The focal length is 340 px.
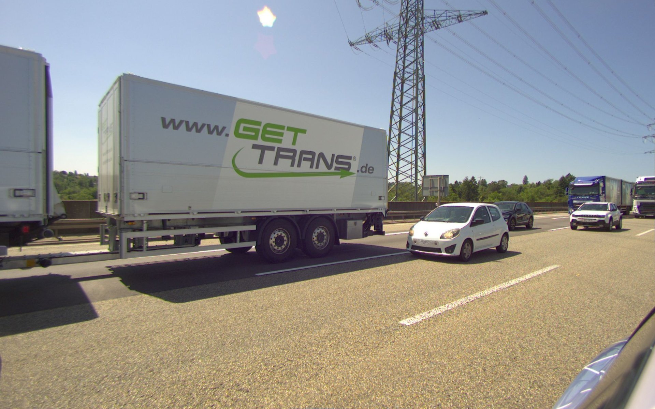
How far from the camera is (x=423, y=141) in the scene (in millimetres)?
67061

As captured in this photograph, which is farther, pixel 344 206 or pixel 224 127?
pixel 344 206

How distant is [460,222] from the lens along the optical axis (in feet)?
28.8

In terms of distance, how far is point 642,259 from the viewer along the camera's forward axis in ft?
28.5

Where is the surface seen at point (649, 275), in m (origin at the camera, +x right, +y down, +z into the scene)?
(6.64, 1.46, 6.89)

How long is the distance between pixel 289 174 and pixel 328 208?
1475 millimetres

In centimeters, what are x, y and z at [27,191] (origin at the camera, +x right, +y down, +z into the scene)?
(-454, -14, 520)

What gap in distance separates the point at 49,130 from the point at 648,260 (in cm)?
1393

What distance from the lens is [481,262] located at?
27.3ft

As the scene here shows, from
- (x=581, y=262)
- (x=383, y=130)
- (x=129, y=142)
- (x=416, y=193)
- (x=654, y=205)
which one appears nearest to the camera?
(x=129, y=142)

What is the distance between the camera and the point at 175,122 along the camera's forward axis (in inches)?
255

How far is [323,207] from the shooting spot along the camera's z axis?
8900 mm

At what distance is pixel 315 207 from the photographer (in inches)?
344

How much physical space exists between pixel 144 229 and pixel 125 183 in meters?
1.54

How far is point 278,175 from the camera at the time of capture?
801 centimetres

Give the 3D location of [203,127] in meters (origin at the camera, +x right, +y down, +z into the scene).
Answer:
(-2.42, -1.42, 6.83)

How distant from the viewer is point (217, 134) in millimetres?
7089

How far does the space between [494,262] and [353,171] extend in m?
4.27

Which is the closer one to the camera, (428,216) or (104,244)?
(104,244)

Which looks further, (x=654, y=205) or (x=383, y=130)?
(x=654, y=205)

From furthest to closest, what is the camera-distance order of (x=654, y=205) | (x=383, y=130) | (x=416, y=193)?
(x=416, y=193) → (x=654, y=205) → (x=383, y=130)

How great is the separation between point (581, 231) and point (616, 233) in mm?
1442

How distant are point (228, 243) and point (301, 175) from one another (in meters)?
2.96
